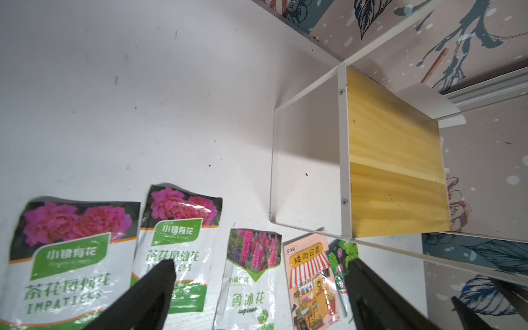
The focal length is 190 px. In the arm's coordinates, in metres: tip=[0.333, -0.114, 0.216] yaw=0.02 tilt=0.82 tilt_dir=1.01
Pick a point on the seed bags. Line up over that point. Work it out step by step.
Seed bags: at (177, 228)
Where the gripper would land: (190, 223)
Gap right in the image ~ -0.017 m
Gap up in the image ~ -0.005 m
Image right, in the arm's axes = (cos(yaw), sin(yaw)) = (cos(0.02), sin(0.02)) = (1.000, 0.020)
Image up, in the arm's axes = (-sin(yaw), cos(yaw)) = (-0.020, 1.000)
Move = gap right * image right + gap up * image up = -0.017 * (1.000, 0.020) + (-0.005) * (-0.020, 1.000) = (-0.017, -0.005) m
New position = tip + move = (0.333, -0.114) + (-0.017, -0.005) = (0.316, -0.119) m
Distance to move = sqrt((-0.017)**2 + (-0.005)**2) = 0.018 m
Lined up before the move (within 0.02 m)? 0.018 < 0.02, so yes
